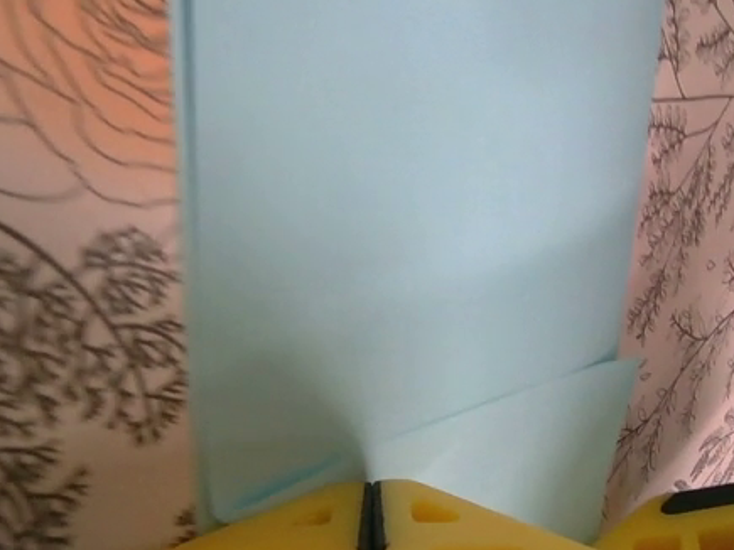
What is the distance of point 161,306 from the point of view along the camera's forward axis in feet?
0.220

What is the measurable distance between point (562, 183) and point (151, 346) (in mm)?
76

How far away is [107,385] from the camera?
6.5 cm

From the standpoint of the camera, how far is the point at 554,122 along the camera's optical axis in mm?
108

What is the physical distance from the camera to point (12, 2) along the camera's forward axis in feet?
0.171

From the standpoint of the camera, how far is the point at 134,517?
7.0 cm

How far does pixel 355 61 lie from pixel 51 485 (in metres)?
0.056

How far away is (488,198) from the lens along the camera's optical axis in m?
0.100

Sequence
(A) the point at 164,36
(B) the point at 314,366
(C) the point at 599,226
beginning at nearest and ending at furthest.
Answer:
(A) the point at 164,36
(B) the point at 314,366
(C) the point at 599,226

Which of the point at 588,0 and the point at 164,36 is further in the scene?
the point at 588,0

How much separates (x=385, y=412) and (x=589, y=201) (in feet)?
0.187

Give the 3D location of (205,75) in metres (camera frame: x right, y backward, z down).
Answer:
(-0.016, -0.065, -0.020)

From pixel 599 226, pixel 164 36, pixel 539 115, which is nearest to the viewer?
pixel 164 36

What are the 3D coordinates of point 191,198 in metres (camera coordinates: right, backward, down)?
(-0.018, -0.067, -0.008)

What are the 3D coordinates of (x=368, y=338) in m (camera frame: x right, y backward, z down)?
(0.000, -0.089, 0.009)

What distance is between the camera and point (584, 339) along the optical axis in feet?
0.430

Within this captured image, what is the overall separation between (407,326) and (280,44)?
4.3 cm

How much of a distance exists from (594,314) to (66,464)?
0.102 metres

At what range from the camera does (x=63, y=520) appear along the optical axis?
0.212 ft

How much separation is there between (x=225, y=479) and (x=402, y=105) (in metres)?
0.051

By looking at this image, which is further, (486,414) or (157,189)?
(486,414)

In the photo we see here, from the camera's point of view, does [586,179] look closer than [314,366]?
No

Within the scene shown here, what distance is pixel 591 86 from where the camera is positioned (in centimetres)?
11.3
